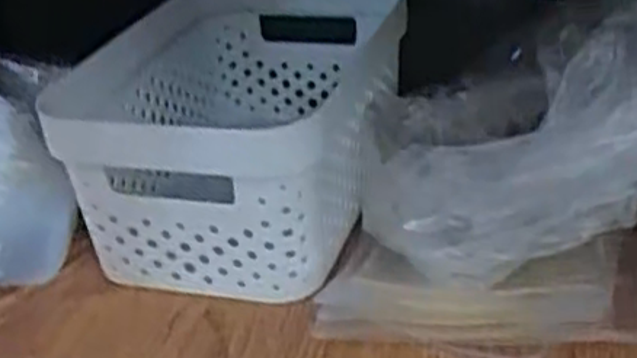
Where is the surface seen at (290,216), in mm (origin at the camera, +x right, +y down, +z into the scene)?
(-16, 21, 519)

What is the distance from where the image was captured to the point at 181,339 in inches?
21.08

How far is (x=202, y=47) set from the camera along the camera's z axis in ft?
2.522

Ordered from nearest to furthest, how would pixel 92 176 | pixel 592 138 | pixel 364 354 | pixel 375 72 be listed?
pixel 592 138 < pixel 364 354 < pixel 92 176 < pixel 375 72

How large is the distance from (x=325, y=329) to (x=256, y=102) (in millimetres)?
305

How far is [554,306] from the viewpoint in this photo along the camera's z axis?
47.1 centimetres

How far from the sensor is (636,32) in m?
0.428

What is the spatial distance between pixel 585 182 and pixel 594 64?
2.30 inches

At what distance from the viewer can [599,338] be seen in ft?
1.504

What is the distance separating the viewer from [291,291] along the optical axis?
0.550 meters

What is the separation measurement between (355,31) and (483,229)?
30.2 cm

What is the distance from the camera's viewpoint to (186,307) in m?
0.561

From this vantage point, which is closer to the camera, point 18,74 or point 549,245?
point 549,245

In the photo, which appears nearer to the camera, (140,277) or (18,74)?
(140,277)

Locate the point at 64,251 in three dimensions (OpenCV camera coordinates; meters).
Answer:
(-0.164, 0.047, 0.605)

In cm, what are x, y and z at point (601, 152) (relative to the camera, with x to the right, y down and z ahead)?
(13.2, -1.3, 42.6)

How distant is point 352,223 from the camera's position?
60.5 cm

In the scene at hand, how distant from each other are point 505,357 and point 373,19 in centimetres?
31.8

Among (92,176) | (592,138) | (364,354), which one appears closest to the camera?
(592,138)

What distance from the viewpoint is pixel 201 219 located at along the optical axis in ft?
1.754

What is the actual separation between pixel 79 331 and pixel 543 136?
0.965 feet

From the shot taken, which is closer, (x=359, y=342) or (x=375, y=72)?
(x=359, y=342)

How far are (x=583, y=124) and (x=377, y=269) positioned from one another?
0.164 meters
